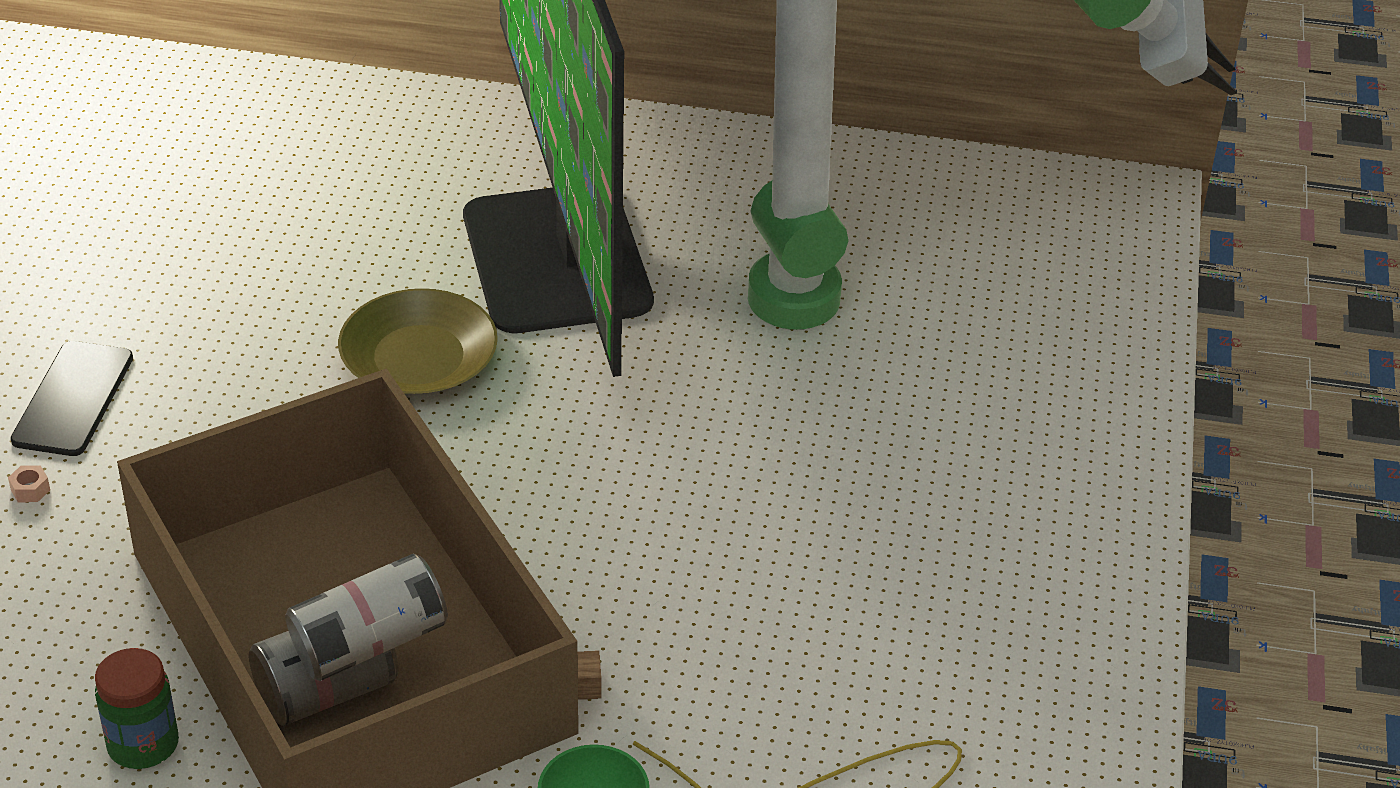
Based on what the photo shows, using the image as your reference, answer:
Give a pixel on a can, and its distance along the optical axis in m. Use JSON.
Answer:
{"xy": [366, 616], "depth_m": 2.011}

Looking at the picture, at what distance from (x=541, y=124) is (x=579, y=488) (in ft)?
1.361

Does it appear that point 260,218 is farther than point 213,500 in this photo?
Yes

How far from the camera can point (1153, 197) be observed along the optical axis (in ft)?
8.767

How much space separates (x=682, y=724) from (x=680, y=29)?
910mm

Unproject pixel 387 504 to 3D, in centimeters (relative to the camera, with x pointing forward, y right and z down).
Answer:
(229.0, -29.3, 10.4)

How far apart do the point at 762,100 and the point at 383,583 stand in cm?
93.4

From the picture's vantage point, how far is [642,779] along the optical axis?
6.644ft

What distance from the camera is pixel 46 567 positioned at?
2.223 meters

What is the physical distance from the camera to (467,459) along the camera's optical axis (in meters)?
2.341

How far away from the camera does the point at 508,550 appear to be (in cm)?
209.0

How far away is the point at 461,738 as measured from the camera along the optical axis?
6.621ft

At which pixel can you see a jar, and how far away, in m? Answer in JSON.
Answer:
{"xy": [136, 708], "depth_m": 2.004}

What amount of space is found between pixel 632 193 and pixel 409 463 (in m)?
0.521

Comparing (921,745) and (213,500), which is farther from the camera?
(213,500)

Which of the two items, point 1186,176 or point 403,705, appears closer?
point 403,705

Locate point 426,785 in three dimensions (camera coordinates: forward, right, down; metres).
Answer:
(2.033, -0.228, 0.326)

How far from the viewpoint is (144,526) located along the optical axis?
214.0 cm

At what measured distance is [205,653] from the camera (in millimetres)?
2076
